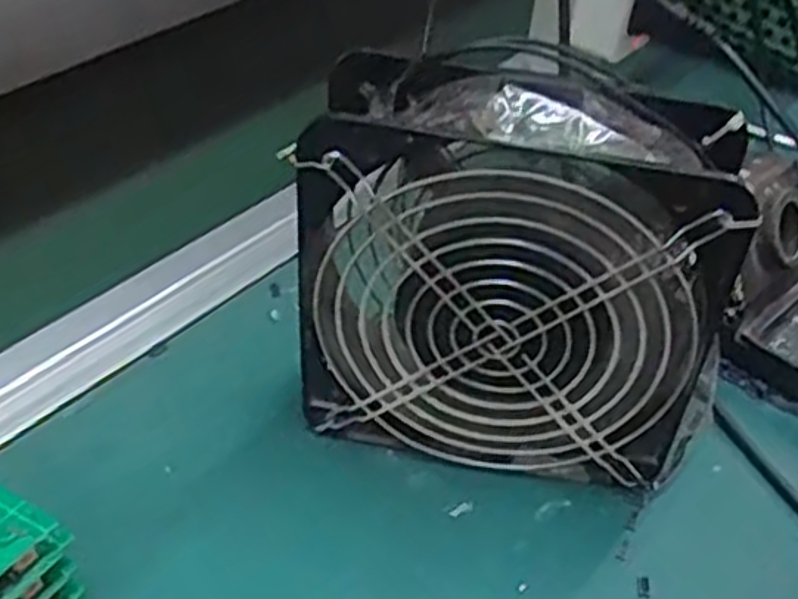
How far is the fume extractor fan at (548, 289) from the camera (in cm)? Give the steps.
Edge pixels: (297, 226), (759, 226)
Real size: about 17.6 cm
Apparent size = 759 - 297 = 462 px
Focal length: about 950 px
Depth = focal length * real size / apparent size = 950 * 17.6 / 462 = 36.2 cm
